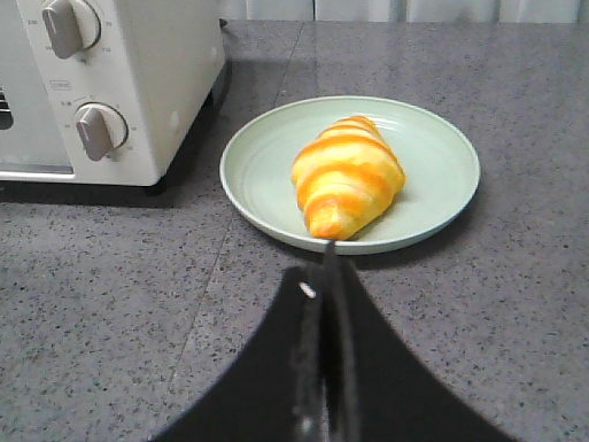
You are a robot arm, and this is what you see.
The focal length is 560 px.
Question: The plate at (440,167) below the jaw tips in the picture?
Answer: no

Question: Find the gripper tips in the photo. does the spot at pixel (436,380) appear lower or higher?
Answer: lower

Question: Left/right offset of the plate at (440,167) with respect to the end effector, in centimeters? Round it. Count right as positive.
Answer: 10

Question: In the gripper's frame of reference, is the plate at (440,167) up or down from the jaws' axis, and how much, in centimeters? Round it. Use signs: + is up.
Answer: -10

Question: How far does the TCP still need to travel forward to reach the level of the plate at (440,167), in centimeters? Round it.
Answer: 32

